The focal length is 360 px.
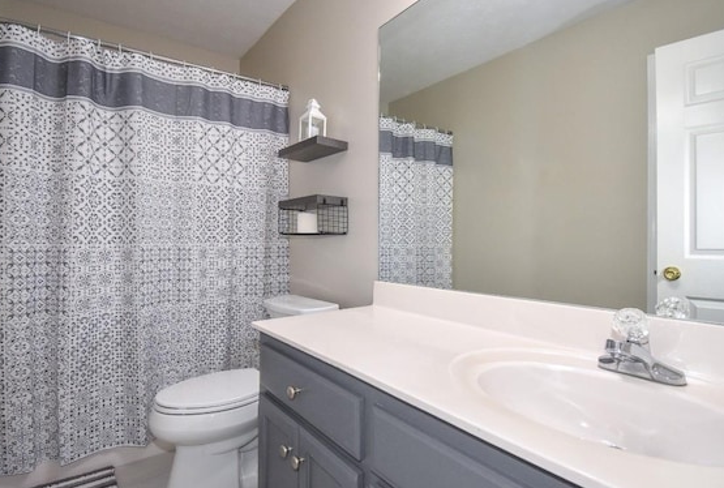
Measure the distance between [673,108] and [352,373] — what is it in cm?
91

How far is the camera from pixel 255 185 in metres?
2.05

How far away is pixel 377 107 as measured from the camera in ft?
5.14

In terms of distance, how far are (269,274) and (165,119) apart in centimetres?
96

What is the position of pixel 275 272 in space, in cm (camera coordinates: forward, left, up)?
(214, 51, -17)

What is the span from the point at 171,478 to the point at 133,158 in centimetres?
141

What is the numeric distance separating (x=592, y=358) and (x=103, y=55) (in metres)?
2.24

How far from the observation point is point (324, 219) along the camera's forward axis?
1.84 meters

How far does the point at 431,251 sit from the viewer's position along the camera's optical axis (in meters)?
1.36

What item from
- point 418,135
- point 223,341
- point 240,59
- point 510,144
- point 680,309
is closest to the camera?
point 680,309

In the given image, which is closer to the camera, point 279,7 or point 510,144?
point 510,144

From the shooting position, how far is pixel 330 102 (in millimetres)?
1842

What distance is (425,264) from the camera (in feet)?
4.48

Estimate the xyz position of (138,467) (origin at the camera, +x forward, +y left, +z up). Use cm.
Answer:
(173, 110, -110)

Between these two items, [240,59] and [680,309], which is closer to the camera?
[680,309]

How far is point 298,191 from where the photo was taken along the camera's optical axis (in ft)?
6.91

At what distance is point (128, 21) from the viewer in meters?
2.29

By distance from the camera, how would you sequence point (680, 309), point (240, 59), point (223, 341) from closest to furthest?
1. point (680, 309)
2. point (223, 341)
3. point (240, 59)

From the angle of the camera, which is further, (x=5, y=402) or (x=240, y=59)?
(x=240, y=59)

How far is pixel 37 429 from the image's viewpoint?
1517mm

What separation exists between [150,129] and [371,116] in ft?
3.52

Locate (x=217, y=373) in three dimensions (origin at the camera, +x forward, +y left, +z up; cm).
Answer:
(166, 68, -61)

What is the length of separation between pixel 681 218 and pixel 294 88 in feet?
6.35
